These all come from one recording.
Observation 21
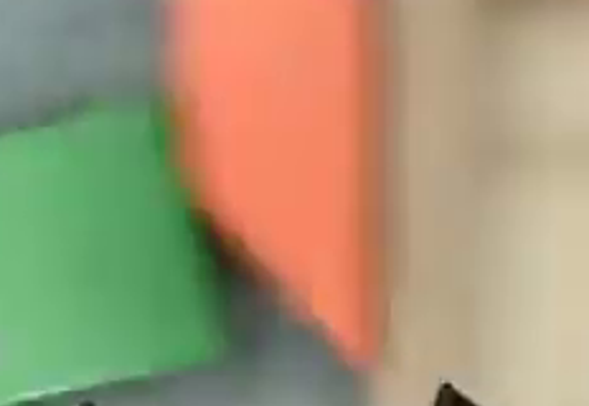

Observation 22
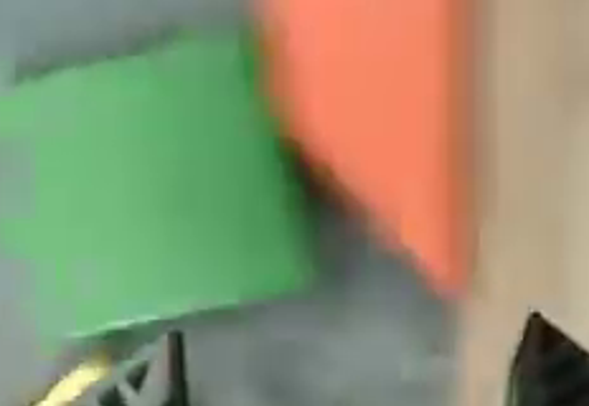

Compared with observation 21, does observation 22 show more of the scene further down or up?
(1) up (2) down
2
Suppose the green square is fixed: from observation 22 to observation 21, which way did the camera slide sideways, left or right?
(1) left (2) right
2
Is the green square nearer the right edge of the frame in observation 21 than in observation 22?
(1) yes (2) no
2
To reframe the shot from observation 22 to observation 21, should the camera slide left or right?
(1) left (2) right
2
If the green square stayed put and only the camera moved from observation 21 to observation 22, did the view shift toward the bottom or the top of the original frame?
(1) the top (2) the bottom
2
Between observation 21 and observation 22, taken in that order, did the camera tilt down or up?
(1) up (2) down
2
